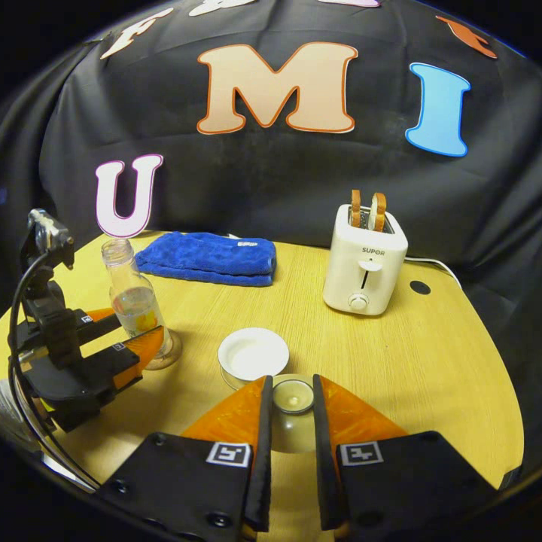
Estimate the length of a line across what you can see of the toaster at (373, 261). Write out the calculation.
Real size ≈ 12.1 cm
Edge pixels: (329, 255), (400, 266)
Size in the image = √((400 - 329)² + (266 - 255)²) = 72 px
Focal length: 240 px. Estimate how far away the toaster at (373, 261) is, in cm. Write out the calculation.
Distance = focal length · real size / size in the image = 240 · 12.1 / 72 = 40.3 cm
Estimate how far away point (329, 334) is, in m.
0.401
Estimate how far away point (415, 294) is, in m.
0.512
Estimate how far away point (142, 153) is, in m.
0.527
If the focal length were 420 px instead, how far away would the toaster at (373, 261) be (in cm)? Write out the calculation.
Distance = focal length · real size / size in the image = 420 · 12.1 / 72 = 70.6 cm
